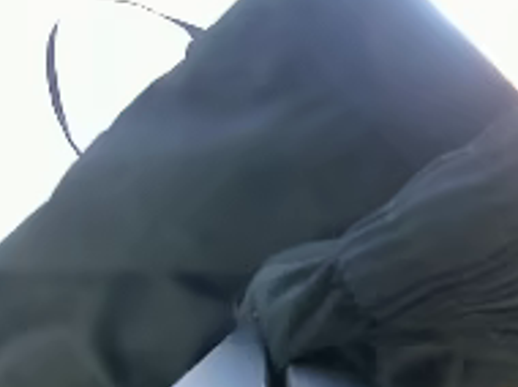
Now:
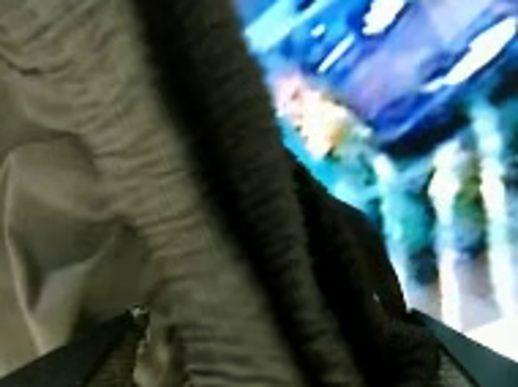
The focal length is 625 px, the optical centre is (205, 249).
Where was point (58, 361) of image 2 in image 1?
on the gripper
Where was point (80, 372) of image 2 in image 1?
on the gripper
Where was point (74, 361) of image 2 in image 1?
on the gripper
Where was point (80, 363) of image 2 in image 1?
on the gripper
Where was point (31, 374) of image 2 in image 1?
on the gripper
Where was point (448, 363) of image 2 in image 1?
on the gripper
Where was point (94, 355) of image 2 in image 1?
on the gripper
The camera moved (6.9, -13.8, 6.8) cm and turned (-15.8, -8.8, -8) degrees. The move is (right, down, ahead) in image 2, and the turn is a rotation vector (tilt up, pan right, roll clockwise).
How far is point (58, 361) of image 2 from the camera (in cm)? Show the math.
In image 1: it moves with the camera, so can't triangulate
Estimated depth: about 13.3 cm
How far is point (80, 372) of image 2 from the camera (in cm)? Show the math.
In image 1: it moves with the camera, so can't triangulate
Estimated depth: about 12.9 cm
